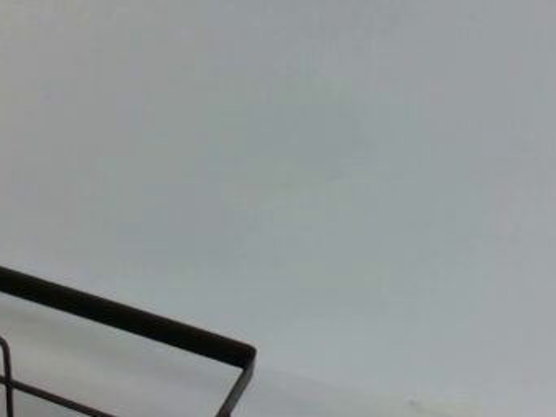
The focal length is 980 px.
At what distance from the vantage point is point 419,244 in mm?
543

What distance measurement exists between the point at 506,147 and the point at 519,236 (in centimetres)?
5.1

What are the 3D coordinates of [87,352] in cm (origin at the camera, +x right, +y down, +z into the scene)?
(-11.5, 8.7, 58.7)

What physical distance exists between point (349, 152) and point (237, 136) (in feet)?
0.200

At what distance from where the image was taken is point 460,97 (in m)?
0.502

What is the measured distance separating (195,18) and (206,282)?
157mm

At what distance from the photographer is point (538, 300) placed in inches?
21.41

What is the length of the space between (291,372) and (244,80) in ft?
0.605

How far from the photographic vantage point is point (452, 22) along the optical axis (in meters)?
0.486

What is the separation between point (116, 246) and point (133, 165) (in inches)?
2.17

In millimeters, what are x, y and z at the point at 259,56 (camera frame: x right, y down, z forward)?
(-10, -78, 513)

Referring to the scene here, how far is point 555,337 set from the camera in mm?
552

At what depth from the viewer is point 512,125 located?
503 millimetres

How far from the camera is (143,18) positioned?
20.37 inches

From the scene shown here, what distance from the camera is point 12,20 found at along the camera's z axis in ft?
1.749

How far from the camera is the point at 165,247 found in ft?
1.895

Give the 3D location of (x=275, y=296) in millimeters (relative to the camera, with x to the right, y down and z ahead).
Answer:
(-1, 52, 577)

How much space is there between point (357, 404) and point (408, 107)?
18.4 cm
